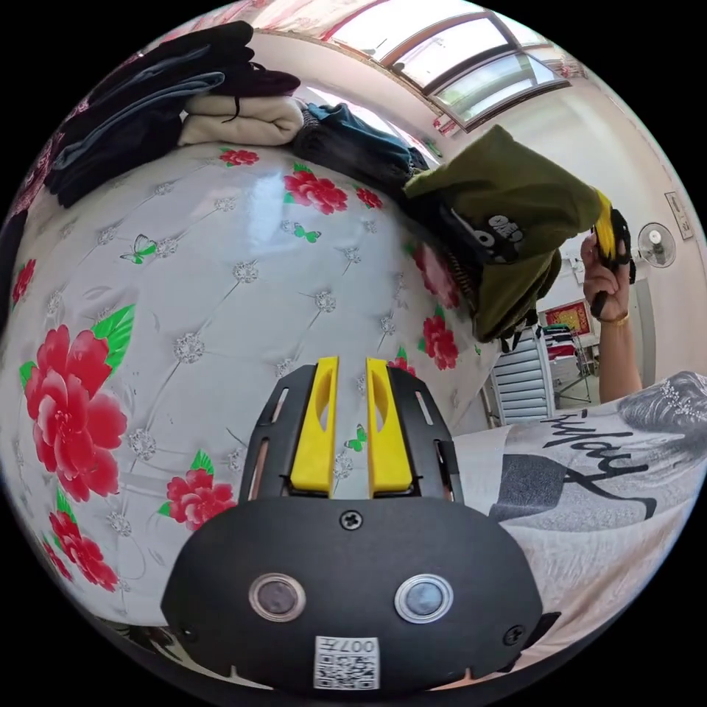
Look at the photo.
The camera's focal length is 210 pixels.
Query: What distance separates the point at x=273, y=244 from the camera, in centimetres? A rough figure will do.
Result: About 25 centimetres.
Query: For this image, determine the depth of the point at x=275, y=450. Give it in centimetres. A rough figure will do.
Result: About 7 centimetres.
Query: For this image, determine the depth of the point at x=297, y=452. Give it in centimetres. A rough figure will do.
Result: Roughly 7 centimetres.
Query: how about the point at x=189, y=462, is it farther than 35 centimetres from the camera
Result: no
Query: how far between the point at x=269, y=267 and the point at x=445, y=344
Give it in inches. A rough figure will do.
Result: They're about 15 inches apart.
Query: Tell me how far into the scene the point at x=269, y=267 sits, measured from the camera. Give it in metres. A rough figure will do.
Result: 0.24 metres.
